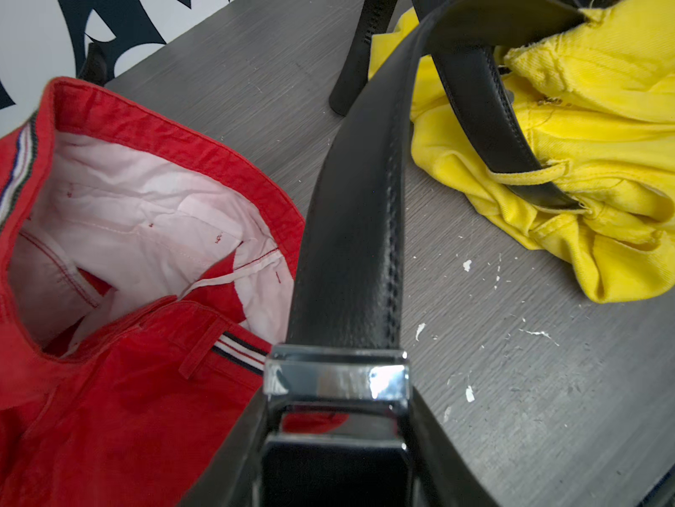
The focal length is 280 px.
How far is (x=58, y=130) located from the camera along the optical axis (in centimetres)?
18.2

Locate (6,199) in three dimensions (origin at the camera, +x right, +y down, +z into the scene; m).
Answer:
(-0.177, -0.027, 0.145)

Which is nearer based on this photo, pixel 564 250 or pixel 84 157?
pixel 84 157

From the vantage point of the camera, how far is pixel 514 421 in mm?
234

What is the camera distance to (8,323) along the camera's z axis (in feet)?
0.42

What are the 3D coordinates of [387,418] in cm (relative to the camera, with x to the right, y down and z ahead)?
(1.1, 3.4, 6.3)

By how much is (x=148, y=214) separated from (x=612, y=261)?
0.39 m

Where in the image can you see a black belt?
(352, 219)

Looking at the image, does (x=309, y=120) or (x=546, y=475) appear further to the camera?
(x=309, y=120)

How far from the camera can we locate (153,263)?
255 mm

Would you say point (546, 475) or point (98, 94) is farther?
point (546, 475)

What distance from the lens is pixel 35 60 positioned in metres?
0.35

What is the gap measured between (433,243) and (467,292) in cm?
5.2

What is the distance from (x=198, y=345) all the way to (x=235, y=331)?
30 millimetres

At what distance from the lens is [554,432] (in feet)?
0.75

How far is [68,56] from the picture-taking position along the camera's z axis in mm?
372

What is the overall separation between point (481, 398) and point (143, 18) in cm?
60.7

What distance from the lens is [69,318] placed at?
0.23m
